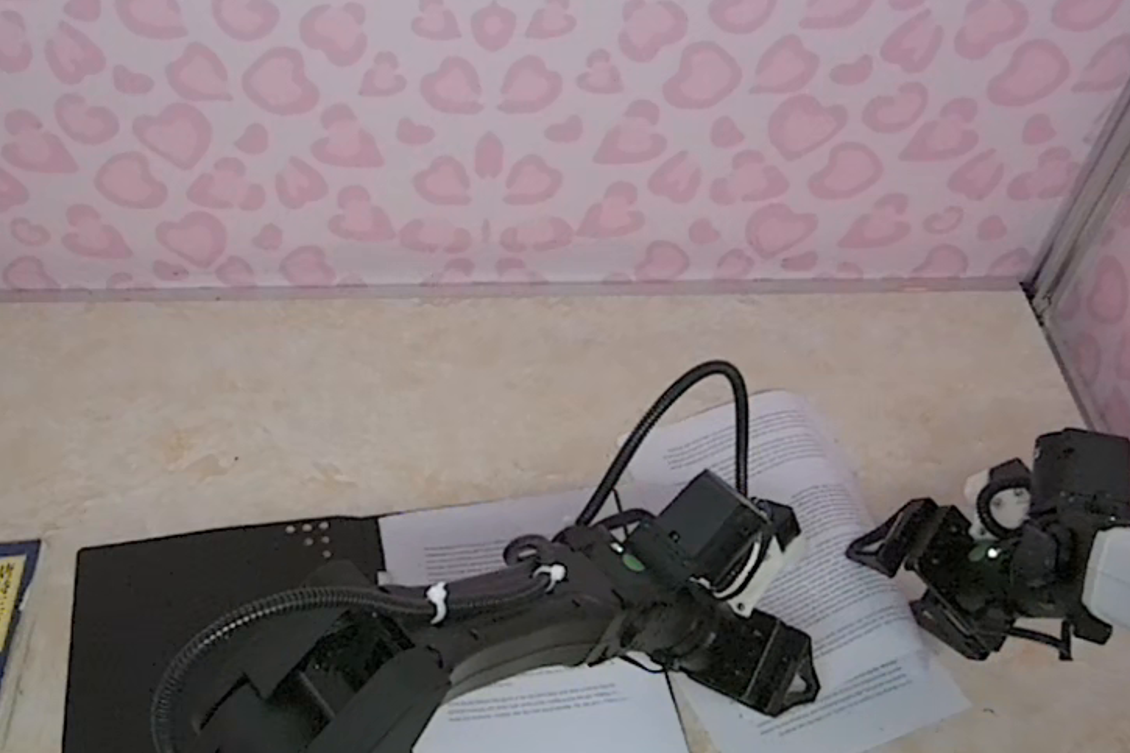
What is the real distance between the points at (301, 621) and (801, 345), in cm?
77.0
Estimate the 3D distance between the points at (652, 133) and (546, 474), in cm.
34.6
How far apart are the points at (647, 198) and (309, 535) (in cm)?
48.2
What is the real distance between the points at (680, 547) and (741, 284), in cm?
56.0
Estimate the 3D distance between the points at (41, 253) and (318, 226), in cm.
29.6
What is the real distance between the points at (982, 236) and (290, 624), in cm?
94.7
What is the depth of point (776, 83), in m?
1.080
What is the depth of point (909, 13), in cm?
102.6
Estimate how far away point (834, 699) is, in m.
0.928
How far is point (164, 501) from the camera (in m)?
1.069
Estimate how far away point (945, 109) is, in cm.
110.3
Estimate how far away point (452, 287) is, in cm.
126.7
